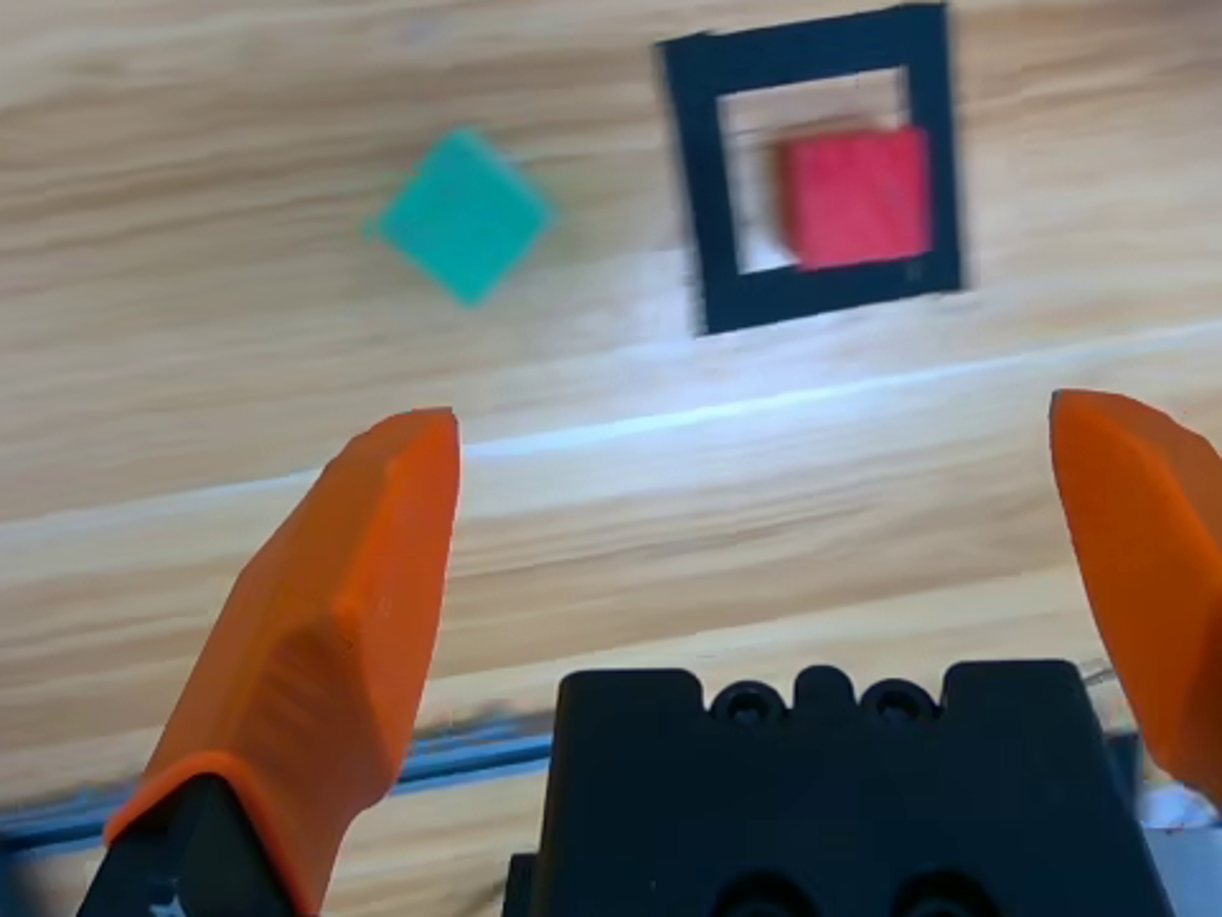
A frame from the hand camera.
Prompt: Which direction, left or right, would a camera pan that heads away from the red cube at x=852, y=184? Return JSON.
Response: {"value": "left"}

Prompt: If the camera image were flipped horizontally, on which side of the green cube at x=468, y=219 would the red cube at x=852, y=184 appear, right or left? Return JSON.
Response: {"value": "left"}

